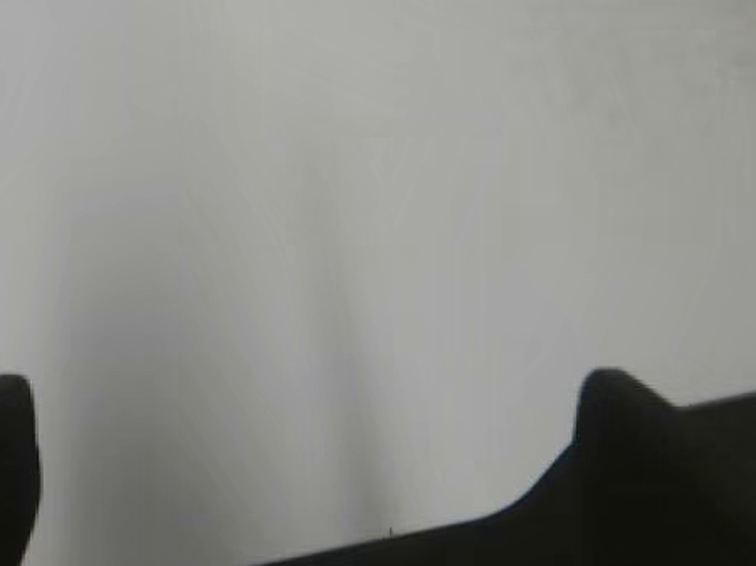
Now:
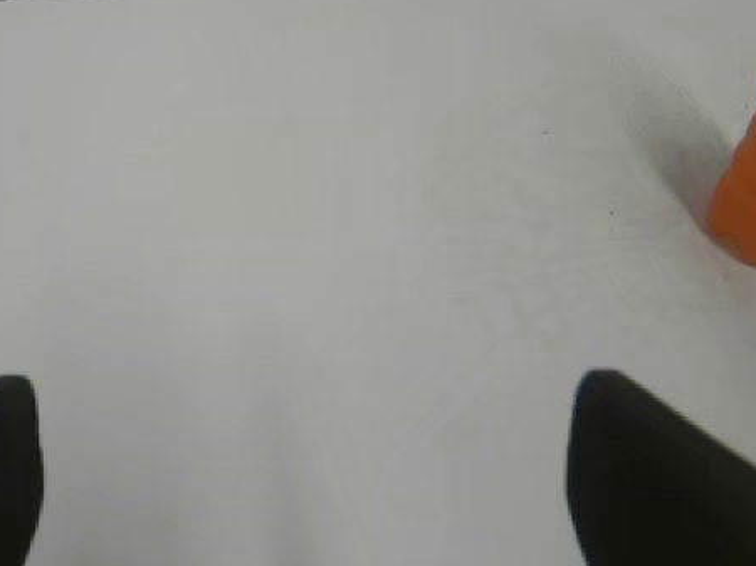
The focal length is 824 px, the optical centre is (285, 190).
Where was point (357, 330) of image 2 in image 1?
[396, 110]
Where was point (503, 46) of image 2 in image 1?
out of view
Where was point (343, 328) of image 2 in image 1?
[381, 108]
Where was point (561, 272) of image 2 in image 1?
[638, 30]
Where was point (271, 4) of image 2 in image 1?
out of view
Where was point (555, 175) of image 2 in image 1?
out of view
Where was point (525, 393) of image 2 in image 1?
[583, 180]
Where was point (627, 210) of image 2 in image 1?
out of view
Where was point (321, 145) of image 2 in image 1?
out of view
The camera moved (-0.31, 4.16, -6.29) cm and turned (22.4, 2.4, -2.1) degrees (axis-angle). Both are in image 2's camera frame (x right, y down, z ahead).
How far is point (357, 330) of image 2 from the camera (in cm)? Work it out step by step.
In image 1: (396, 110)
Lens distortion: small
Corrected for the turn = (396, 110) rotated by (-22.4, -2.4, 2.1) degrees = (361, 443)
Disparity in y = 443 - 330 = 113 px
Pixels from centre = 443 - 190 = 253 px
Depth = (focal length * move down - pixels from centre * move ahead) / disparity = (824 * 4.16 - 253 * (-6.29)) / 113 = (3427.84 - (-1591.37)) / 113 = 5019.21 / 113 = 44.4 cm
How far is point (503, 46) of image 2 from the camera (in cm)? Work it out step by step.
In image 1: out of view, so can't triangulate
Depth: about 62.9 cm
